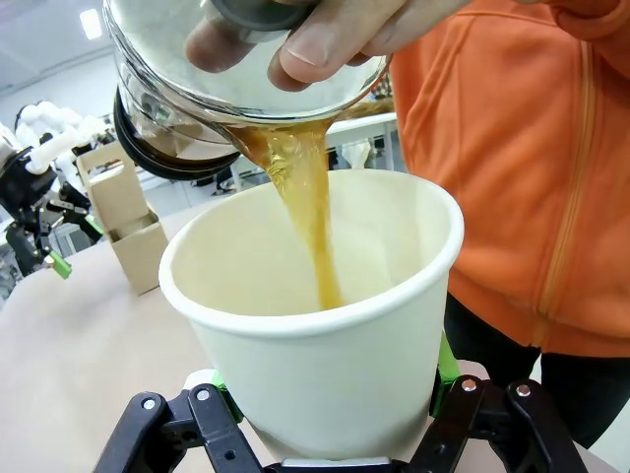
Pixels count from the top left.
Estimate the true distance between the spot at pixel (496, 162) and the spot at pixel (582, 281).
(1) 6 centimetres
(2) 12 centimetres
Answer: 2
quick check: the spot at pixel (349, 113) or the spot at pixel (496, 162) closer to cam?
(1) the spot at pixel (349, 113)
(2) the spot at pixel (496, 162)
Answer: 2
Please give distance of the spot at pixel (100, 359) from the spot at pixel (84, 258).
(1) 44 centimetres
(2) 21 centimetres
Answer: 1
